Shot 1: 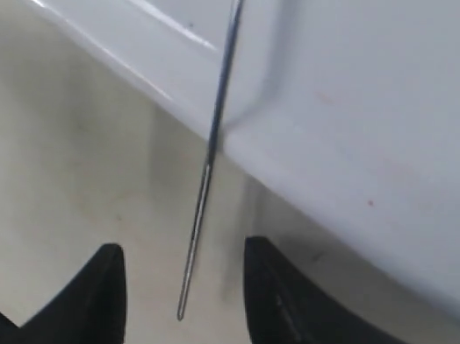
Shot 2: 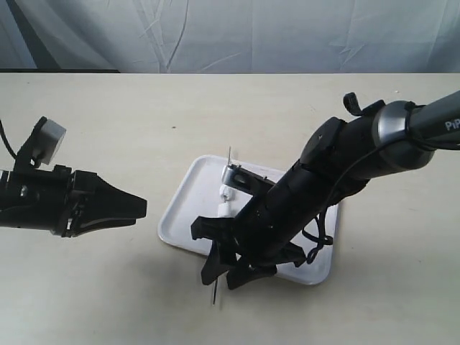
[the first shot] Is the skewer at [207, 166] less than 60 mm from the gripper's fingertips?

Yes.

